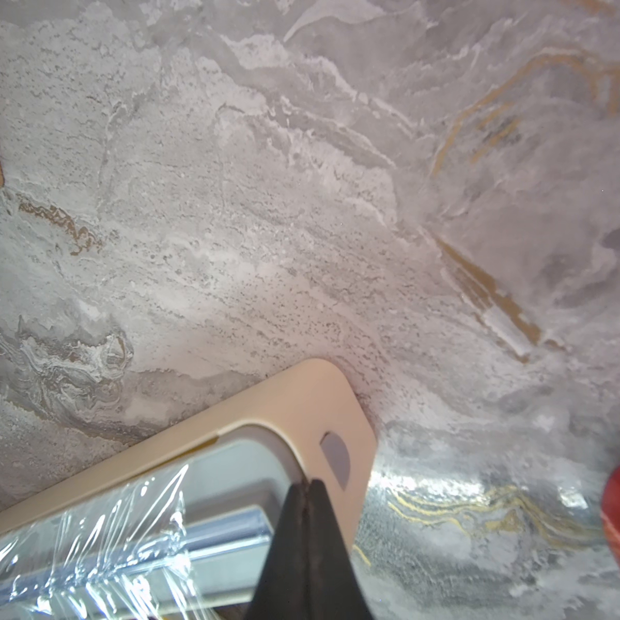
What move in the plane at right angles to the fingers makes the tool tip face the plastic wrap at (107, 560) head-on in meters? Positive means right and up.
(-0.069, -0.042)
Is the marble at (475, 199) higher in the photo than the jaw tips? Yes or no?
yes
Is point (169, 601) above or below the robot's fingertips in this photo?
below
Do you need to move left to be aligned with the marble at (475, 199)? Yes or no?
no
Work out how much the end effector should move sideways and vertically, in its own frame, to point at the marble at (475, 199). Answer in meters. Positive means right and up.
(0.060, 0.064)
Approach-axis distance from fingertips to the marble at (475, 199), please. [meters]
0.063
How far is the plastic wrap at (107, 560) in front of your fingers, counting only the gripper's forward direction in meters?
0.008
